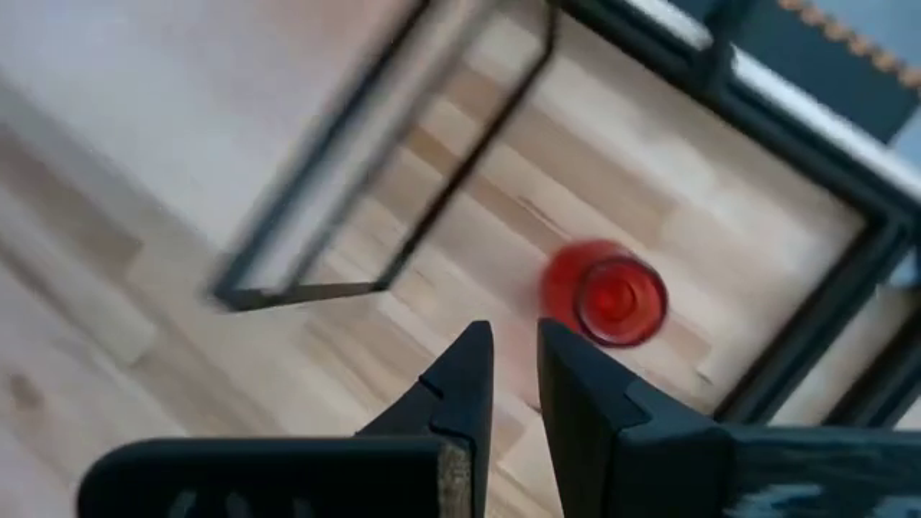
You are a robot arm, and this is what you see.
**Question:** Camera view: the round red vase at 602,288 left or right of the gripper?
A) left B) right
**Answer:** B

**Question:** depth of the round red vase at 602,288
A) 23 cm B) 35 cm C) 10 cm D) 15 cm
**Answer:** A

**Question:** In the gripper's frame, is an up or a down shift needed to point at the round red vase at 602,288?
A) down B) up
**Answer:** A

